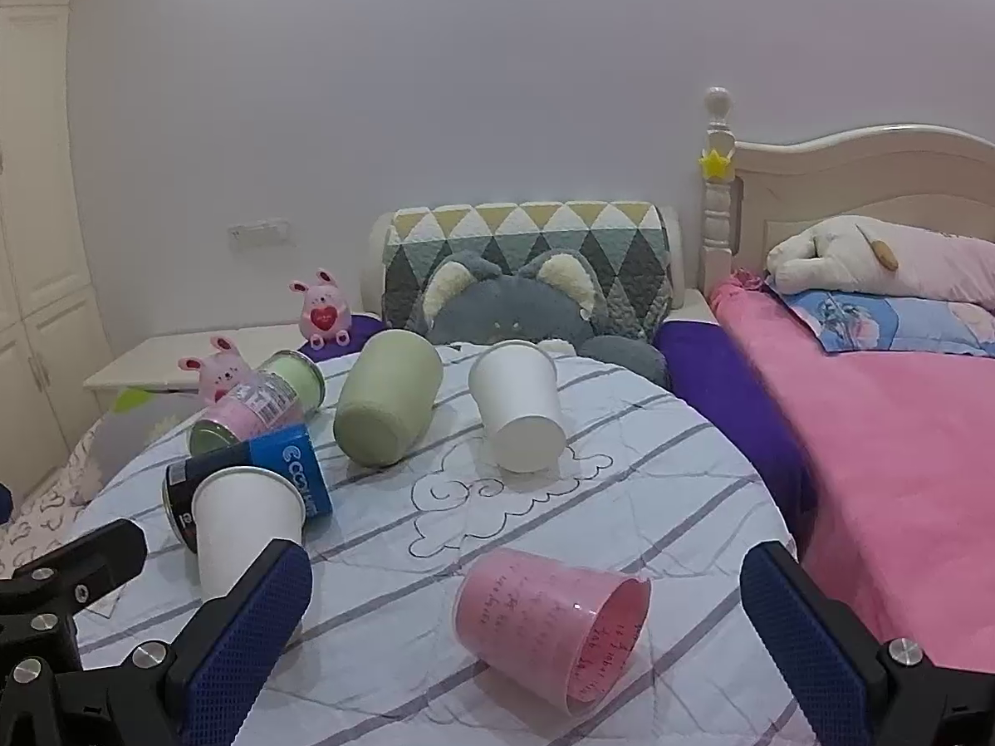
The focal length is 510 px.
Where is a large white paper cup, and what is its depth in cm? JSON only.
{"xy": [512, 380], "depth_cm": 37.3}
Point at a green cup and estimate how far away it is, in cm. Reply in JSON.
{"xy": [383, 413], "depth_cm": 36.1}
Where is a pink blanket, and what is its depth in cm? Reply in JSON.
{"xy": [955, 537], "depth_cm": 41.6}
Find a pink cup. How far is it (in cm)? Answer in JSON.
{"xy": [558, 627], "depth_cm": 18.4}
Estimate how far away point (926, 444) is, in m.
0.573
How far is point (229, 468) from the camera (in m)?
0.257
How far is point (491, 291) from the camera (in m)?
1.016
